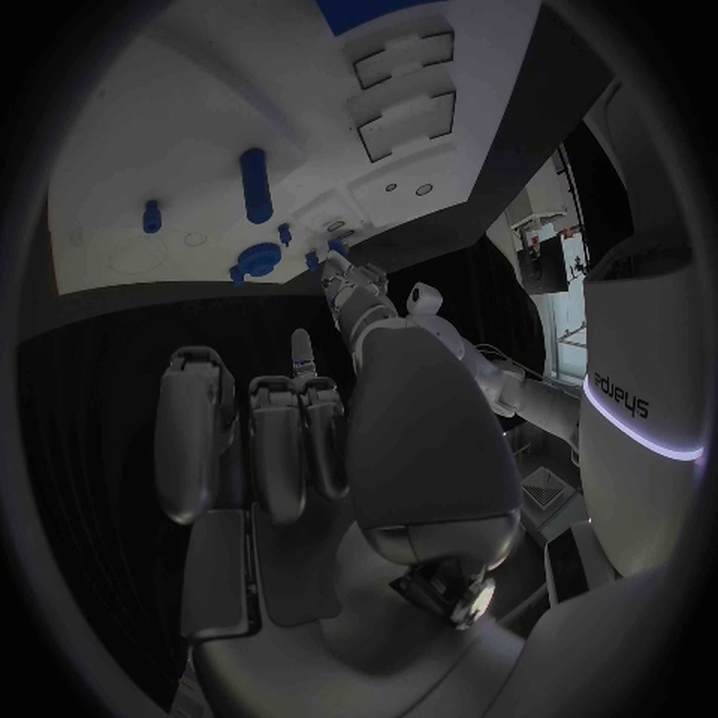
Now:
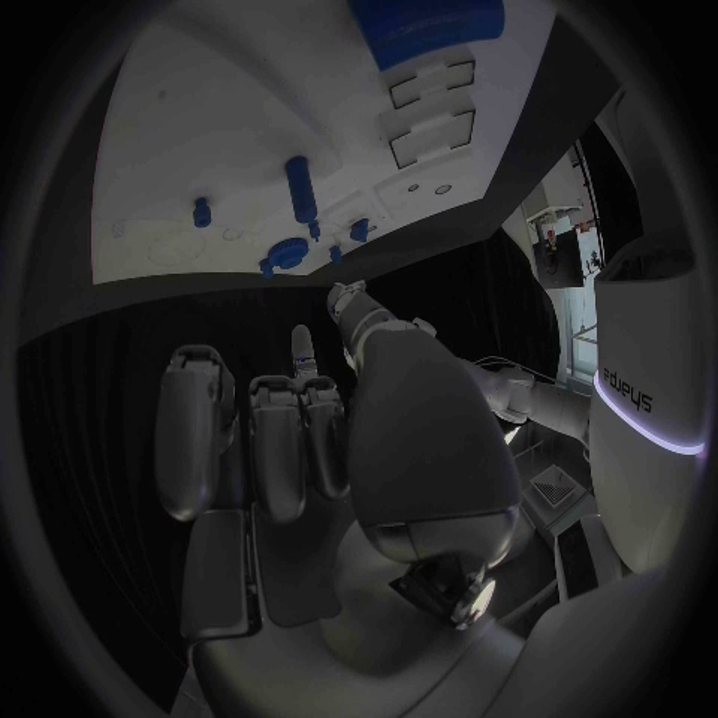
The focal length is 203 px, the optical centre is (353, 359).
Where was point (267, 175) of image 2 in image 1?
[221, 173]
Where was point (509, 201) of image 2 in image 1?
[494, 204]
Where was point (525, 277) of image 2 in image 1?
[510, 284]
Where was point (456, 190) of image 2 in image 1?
[439, 191]
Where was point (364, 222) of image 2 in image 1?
[340, 225]
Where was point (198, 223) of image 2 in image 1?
[147, 228]
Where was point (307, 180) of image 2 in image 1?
[263, 175]
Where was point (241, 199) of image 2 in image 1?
[197, 201]
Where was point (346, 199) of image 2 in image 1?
[317, 200]
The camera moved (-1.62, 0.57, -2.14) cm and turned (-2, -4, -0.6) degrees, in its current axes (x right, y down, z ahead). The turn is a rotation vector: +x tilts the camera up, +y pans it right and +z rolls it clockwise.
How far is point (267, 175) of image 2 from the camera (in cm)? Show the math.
Same point in image 1: (221, 173)
Lens distortion: too large to triangulate
Estimated depth: about 12.1 cm
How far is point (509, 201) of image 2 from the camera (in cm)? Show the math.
Same point in image 1: (494, 204)
Lens distortion: too large to triangulate
Estimated depth: about 30.5 cm
